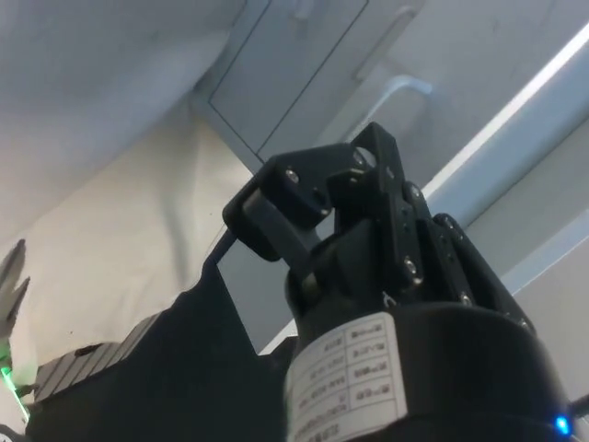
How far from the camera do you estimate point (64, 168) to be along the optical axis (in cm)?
49.5

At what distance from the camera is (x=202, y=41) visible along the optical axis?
0.503m

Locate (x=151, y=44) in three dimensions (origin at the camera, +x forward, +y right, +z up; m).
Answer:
(0.465, -0.119, 0.154)

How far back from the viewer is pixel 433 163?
0.276 m

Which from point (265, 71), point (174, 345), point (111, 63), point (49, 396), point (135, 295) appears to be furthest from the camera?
point (174, 345)

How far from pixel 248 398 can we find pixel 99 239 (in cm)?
66.9

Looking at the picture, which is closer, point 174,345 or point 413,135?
point 413,135

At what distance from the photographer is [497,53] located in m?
0.258

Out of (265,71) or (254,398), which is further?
(254,398)

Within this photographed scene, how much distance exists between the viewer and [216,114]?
1.824ft

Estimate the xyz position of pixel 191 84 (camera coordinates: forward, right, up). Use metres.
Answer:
(0.511, -0.095, 0.134)

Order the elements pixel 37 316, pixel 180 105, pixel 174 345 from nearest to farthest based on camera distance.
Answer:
pixel 180 105 < pixel 37 316 < pixel 174 345

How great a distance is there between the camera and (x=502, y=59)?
0.841 ft

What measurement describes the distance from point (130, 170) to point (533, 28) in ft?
1.461

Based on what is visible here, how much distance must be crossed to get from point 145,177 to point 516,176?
1.264 ft

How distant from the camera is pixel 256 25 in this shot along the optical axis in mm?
510

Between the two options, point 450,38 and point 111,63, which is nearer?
point 450,38

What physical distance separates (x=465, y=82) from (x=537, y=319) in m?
1.128

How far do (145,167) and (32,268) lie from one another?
0.160 meters

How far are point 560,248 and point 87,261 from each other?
53.3 centimetres

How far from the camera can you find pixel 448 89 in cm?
27.1

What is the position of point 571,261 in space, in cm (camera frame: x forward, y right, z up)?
(118.9, 58.1, -6.5)

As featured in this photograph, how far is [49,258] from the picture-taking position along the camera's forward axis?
0.616 m
